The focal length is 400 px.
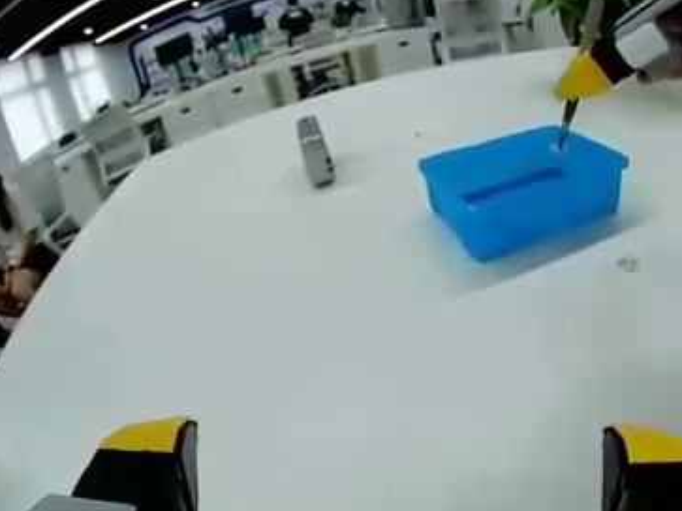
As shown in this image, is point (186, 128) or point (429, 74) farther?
point (186, 128)

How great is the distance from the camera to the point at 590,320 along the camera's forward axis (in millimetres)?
220

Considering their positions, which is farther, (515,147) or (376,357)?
(515,147)

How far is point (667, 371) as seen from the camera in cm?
16.7

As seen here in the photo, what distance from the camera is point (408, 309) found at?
284mm

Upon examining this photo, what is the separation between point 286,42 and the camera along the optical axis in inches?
182.41

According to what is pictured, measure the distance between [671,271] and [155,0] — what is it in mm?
6237

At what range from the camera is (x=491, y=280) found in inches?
11.04

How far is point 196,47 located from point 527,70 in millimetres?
5017

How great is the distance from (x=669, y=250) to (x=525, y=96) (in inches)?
19.61

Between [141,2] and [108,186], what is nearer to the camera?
[108,186]

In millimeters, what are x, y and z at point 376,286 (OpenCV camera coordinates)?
(28, 25, 314)

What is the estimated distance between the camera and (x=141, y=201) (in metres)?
0.707

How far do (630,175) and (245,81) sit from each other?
8.222 ft

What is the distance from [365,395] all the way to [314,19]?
536.0 cm

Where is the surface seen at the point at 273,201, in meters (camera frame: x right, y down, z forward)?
(-0.089, -0.069, 0.512)

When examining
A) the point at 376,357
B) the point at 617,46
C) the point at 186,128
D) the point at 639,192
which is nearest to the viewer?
the point at 617,46

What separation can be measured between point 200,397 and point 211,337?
6.4 cm

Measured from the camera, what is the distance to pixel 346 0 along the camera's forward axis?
4423 mm

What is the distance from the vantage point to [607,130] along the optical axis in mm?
437

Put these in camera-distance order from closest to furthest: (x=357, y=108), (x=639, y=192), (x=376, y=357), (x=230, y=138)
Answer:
(x=376, y=357), (x=639, y=192), (x=357, y=108), (x=230, y=138)

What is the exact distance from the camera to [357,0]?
14.577 feet

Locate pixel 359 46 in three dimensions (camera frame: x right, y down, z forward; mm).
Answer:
(91, -1468, 2520)
